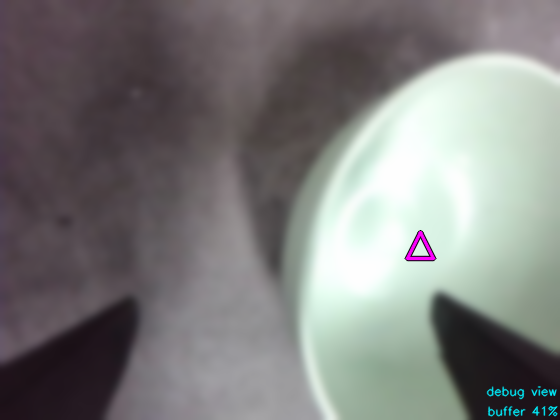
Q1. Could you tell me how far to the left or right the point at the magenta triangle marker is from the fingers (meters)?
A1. right 0.058

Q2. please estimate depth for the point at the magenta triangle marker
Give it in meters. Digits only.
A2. 0.175

